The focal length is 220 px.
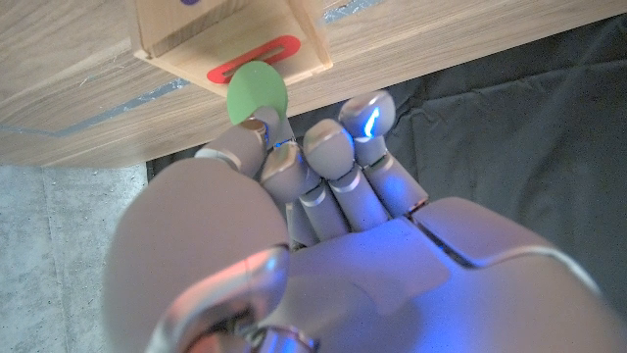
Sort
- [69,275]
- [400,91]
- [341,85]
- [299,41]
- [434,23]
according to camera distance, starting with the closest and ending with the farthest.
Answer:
[299,41] < [434,23] < [341,85] < [400,91] < [69,275]

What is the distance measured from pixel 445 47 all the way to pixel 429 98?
124 mm

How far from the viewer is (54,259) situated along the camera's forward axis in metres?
0.532

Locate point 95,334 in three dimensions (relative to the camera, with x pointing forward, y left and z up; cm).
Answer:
(57.1, 55.8, -36.7)

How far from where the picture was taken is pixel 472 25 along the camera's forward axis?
1.055 ft

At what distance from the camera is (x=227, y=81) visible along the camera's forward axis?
0.155m

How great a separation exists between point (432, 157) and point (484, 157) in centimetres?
10.2

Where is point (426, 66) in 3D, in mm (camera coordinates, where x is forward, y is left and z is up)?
(422, -228, 206)

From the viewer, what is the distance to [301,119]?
533mm

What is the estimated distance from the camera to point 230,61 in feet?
0.422

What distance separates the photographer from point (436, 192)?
487 mm

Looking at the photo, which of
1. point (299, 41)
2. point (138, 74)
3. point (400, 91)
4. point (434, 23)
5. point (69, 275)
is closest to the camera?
point (299, 41)

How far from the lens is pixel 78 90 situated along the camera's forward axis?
27.3 centimetres

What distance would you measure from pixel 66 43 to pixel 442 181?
1.988 feet

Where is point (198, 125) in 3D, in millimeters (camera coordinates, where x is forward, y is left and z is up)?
(456, 231, 110)

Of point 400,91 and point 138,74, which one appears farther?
point 400,91

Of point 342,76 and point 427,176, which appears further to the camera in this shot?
point 427,176

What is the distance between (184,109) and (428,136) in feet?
1.615

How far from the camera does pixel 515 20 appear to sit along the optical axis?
0.331m

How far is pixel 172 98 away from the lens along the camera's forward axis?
0.338 meters

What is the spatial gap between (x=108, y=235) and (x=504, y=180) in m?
1.017

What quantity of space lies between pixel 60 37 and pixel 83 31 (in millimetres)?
23

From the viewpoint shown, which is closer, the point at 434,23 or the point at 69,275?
the point at 434,23
